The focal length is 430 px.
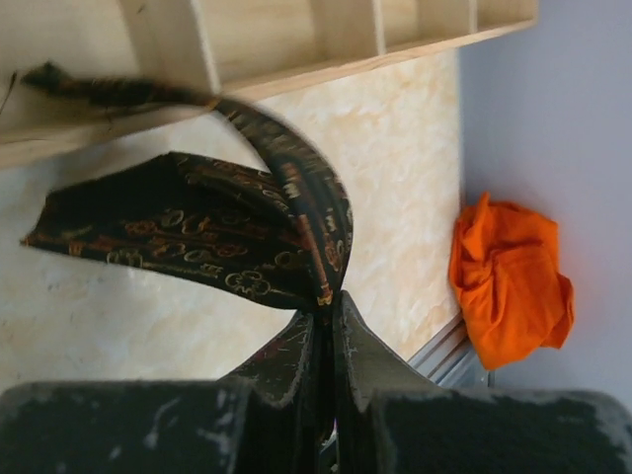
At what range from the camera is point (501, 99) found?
44.3cm

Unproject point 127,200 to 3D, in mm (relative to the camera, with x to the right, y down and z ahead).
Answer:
(-77, -15, 179)

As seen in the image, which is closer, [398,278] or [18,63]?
[18,63]

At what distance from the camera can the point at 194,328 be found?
26.0 centimetres

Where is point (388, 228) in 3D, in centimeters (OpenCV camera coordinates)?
(6.4, -0.7, 36.9)

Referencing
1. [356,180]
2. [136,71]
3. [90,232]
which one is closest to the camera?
[90,232]

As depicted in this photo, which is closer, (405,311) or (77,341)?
(77,341)

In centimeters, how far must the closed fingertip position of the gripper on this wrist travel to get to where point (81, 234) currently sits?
10.4

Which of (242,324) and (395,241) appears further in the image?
(395,241)

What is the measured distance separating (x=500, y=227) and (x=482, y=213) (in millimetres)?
55

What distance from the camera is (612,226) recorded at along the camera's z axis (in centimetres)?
41.3

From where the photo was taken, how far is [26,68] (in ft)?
0.59

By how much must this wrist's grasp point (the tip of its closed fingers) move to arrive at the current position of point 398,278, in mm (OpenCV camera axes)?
(72, 17, 244)

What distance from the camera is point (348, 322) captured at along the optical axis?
109 mm

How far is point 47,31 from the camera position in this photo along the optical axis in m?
0.18

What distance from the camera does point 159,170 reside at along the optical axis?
0.18 meters

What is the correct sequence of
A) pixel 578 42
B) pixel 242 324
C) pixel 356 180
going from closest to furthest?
pixel 242 324, pixel 356 180, pixel 578 42

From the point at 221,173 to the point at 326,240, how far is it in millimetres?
62

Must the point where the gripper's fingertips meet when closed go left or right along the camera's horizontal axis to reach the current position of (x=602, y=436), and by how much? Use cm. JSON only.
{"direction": "right", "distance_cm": 1.6}

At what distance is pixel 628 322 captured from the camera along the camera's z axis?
43.9 cm

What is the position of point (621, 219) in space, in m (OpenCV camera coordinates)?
(0.305, -0.017, 0.404)

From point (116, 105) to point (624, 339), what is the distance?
52.9 cm

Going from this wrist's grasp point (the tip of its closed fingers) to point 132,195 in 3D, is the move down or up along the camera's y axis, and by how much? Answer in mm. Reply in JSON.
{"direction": "up", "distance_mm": 39}

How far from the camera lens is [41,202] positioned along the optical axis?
195 mm

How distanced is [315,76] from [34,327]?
18.1 centimetres

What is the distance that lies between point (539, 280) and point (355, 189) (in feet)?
0.88

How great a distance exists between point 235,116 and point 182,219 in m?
0.05
